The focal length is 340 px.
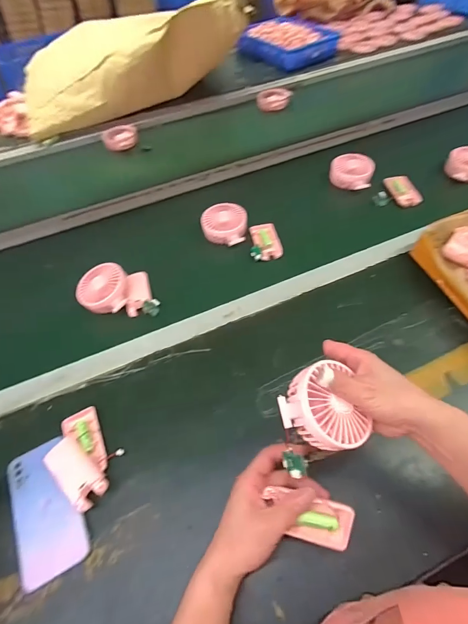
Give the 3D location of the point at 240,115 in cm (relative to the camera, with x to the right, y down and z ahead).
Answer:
(2.1, -62.1, 106.4)

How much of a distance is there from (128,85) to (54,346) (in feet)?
2.586

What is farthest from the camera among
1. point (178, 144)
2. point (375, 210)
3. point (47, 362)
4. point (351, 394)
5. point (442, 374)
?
point (178, 144)

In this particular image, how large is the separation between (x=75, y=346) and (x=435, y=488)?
0.598 meters

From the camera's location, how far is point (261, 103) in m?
1.040

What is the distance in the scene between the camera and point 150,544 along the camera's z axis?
0.398 meters

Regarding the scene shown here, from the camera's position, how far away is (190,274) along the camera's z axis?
753mm

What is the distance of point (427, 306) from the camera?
22.51 inches

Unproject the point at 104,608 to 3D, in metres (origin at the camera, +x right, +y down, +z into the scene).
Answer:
(-0.143, 0.326, 0.371)

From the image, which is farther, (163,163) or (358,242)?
(163,163)

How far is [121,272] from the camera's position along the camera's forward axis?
594mm

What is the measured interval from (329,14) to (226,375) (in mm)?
1703

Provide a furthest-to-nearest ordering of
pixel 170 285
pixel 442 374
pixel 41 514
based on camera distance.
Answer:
pixel 170 285
pixel 442 374
pixel 41 514

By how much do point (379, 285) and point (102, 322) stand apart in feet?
1.739

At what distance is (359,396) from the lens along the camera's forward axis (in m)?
0.334

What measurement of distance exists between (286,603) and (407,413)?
24.4 centimetres

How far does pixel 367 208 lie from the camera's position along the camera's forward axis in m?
0.855

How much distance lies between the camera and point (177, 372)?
0.533 metres

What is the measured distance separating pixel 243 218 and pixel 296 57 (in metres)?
0.865

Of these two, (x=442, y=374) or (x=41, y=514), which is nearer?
(x=41, y=514)

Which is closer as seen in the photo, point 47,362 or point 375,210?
point 47,362

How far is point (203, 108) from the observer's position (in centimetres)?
99.1

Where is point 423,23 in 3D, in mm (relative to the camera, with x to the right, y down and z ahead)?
(741, -1125, 1313)
